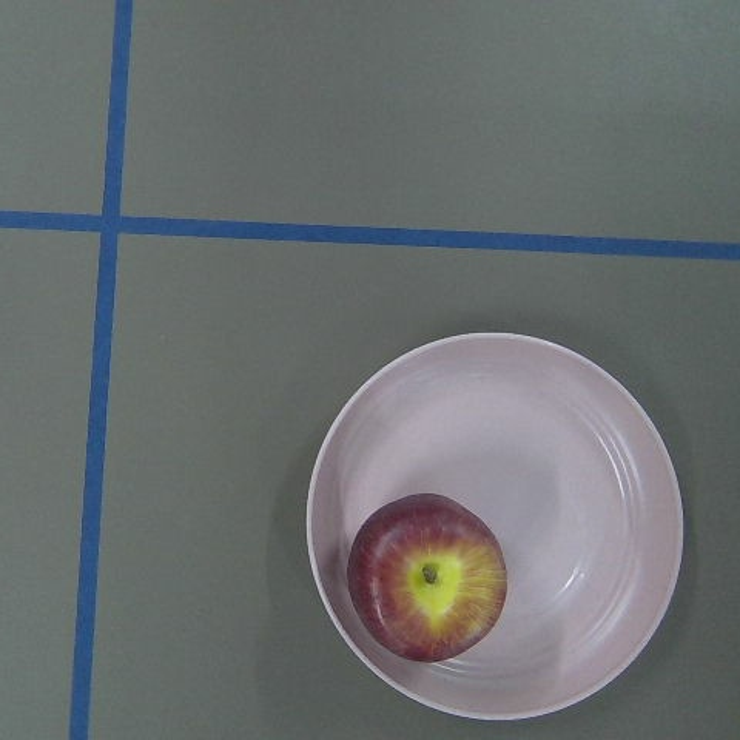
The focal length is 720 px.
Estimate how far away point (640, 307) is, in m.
0.415
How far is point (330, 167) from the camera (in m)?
0.419
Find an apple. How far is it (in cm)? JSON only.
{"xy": [426, 571], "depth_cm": 33.2}
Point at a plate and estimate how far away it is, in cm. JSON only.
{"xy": [509, 424], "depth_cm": 40.3}
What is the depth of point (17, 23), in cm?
42.3
